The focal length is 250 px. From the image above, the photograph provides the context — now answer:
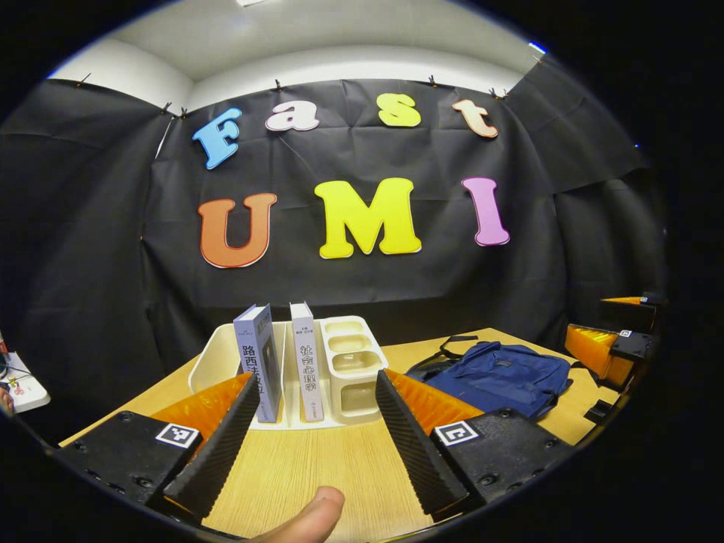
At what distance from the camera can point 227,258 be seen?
702 millimetres

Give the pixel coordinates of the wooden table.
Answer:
(318, 467)

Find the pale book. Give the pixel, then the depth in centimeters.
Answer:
(305, 361), 33.7 centimeters

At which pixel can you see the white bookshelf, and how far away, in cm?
(356, 361), 41.0 cm

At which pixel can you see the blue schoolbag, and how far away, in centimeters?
(498,378), 37.2 centimeters

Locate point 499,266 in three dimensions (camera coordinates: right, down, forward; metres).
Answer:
(0.529, -0.022, 0.803)

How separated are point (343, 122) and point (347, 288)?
729mm

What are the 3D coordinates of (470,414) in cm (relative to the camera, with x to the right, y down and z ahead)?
(5.7, 7.5, 8.6)

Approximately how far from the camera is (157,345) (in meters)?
0.63

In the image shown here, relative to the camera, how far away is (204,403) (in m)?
0.08

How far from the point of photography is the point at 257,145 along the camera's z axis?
736mm

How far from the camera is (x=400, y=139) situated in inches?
30.50

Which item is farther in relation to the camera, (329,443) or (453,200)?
(453,200)

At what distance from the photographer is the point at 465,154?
77.7 centimetres

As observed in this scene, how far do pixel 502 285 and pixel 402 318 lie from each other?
428 millimetres

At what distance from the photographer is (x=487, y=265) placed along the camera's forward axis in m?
0.80

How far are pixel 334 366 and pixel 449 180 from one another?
78.8 cm

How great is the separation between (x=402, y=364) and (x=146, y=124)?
1.48 metres

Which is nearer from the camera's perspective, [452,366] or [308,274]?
[452,366]

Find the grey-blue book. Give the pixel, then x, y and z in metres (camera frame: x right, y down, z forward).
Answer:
(259,361), at (-0.152, 0.158, 0.316)

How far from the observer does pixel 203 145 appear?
0.69 meters

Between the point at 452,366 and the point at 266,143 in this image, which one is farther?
the point at 266,143
